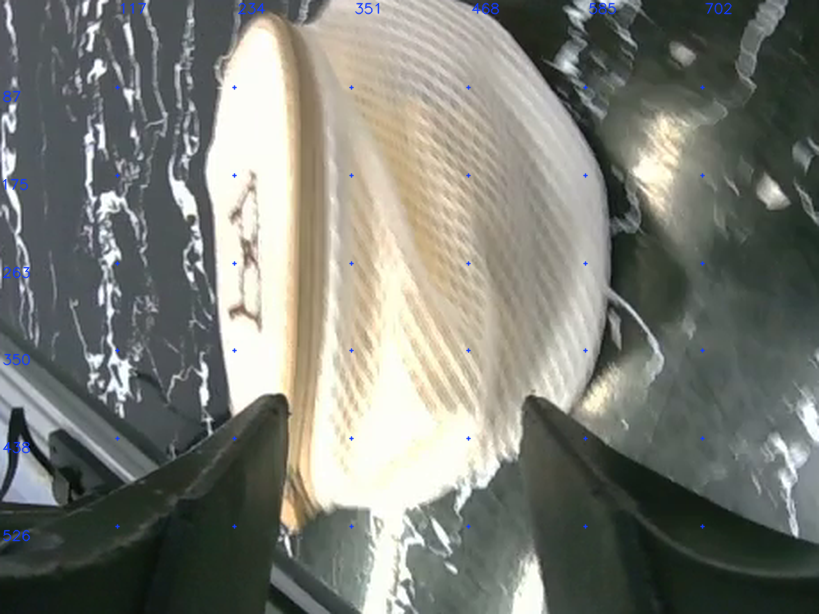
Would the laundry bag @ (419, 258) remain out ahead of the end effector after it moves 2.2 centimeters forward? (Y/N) Y
